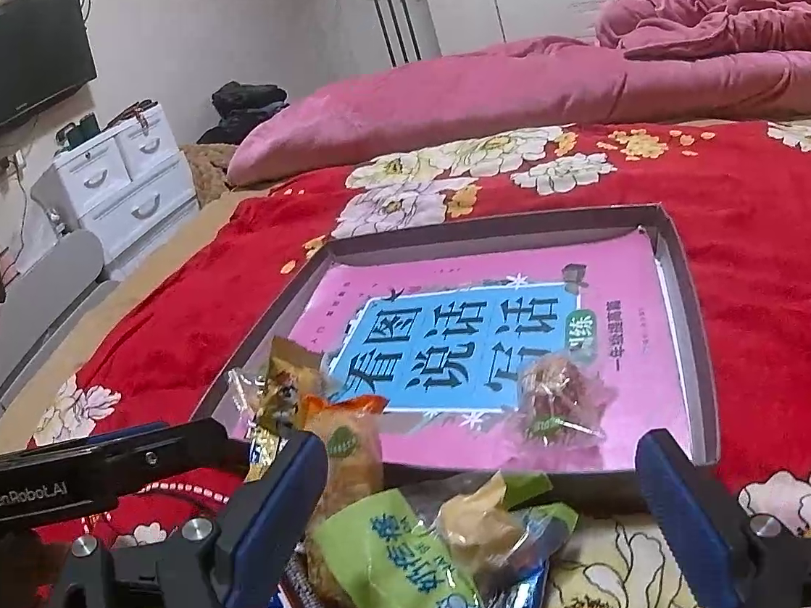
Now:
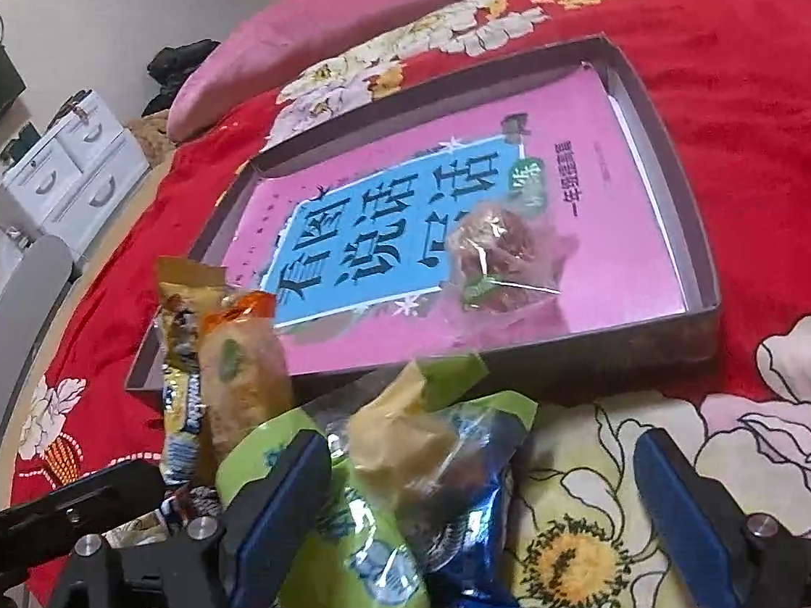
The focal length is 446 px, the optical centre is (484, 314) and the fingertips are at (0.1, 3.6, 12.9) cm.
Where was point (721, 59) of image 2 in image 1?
[754, 239]
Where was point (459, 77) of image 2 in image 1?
[530, 219]
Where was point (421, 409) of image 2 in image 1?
[503, 508]
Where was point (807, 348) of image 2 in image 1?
[776, 494]
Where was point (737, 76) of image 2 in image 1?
[765, 258]
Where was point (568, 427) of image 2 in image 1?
[594, 534]
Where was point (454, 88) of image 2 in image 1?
[524, 226]
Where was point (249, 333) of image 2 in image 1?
[364, 427]
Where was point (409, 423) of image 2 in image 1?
[496, 517]
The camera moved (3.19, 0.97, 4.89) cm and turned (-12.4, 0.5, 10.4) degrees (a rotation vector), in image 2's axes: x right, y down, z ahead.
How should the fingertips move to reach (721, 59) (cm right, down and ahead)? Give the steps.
Match in image 1: (754, 239)
Lens distortion: too large to triangulate
Estimated depth: about 22.2 cm
Right of the camera: about 15.3 cm
Down from the camera: about -16.5 cm
Offset = (right, down, depth) - fingertips = (15.3, -16.5, 22.2) - (0.1, 3.6, 12.9) = (15.2, -20.1, 9.3) cm
Between the fingers? no
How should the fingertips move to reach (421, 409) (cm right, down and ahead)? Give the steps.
Match in image 1: (503, 508)
Lens distortion: small
Corrected for the turn = (503, 508) rotated by (12.4, -0.5, -10.4) degrees = (522, 396)
Parallax in x = 522 - 421 = 101 px
Pixels from centre = 522 - 484 = 38 px
Depth = (focal length * move right - pixels from centre * move ahead) / parallax = (446 * 3.19 - 38 * 4.89) / 101 = (1422.74 - 185.82) / 101 = 1236.92 / 101 = 12.2 cm
Right of the camera = (x - centre x) * depth / focal length = (421 - 484) * 12.2 / 446 = -1.7 cm
Down from the camera = (y - centre y) * depth / focal length = (409 - 314) * 12.2 / 446 = 2.6 cm
Offset = (right, down, depth) - fingertips = (-1.7, 2.6, 12.2) - (0.1, 3.6, 12.9) = (-1.8, -1.0, -0.7) cm
Between the fingers? maybe
